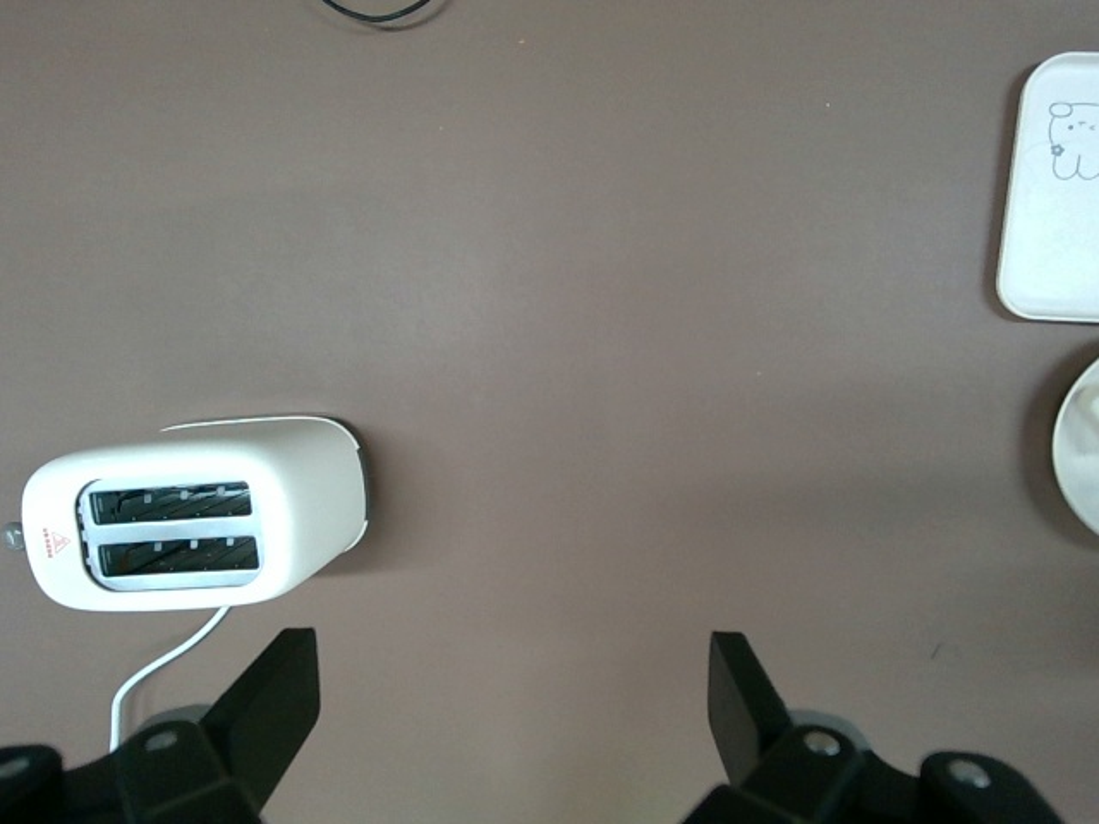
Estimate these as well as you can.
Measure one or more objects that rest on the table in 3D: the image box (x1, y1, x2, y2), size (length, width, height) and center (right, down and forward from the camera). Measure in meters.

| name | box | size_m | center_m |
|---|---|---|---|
| white toaster | [22, 415, 369, 611] | [0.227, 0.135, 0.152] | [-0.288, 0.079, 0.580] |

